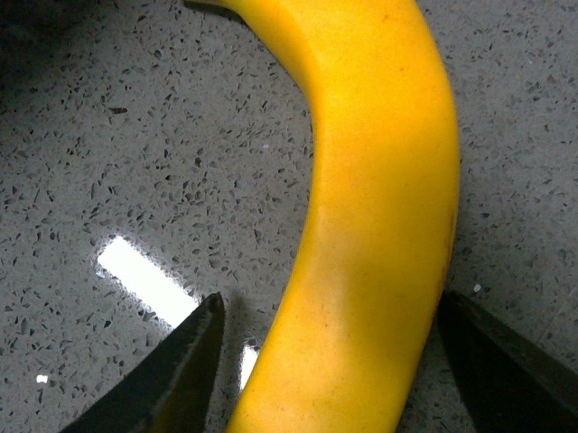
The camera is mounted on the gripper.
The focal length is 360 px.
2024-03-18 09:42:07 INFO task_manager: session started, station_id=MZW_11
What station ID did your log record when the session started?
MZW_11
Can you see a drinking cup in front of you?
No, there is no drinking cup in view.
How far is the banana near (380,208) located from the spot at (459,84)? No need to be exact. Spell it out.
Eight centimetres.
Depth reading at the banana near (380,208)? No need to be exact. Spell it out.
Seven centimetres.
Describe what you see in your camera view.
A curved yellow object that looks like a banana lies on a shiny grey surface, with dark blurry gripper fingers on either side of it.
Depth of the spot at (459,84) from the viewer? No need to be exact. Spell it out.
Twelve centimetres.
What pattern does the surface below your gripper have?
Small dark speckles
